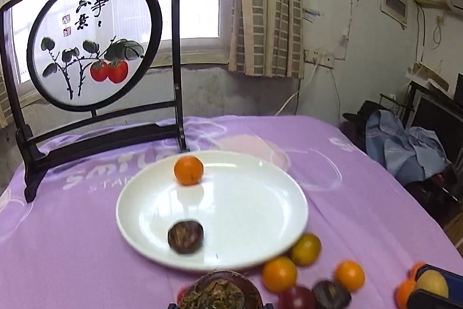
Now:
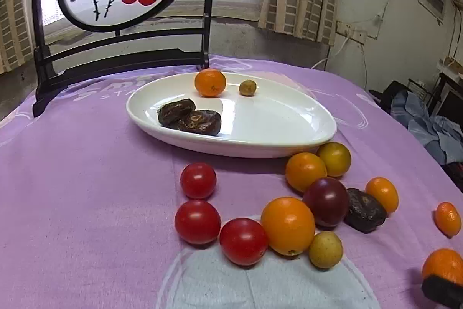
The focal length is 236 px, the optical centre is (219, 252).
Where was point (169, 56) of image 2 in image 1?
[146, 132]
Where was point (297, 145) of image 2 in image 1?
[271, 254]
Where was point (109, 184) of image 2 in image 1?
[118, 303]
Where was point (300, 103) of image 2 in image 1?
[275, 180]
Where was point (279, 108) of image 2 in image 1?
[255, 187]
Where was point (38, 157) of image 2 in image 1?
[45, 264]
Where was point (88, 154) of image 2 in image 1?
[92, 267]
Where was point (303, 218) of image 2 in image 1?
out of view
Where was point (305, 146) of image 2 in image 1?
[278, 253]
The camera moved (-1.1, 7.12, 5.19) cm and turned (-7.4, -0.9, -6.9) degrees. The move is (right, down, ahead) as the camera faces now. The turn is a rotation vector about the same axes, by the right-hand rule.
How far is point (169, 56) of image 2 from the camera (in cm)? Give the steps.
Same point in image 1: (146, 132)
Lens distortion: too large to triangulate
Depth by eye ≈ 33.6 cm
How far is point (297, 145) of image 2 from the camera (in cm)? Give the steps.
Same point in image 1: (271, 254)
Lens distortion: too large to triangulate
Depth by eye ≈ 18.0 cm
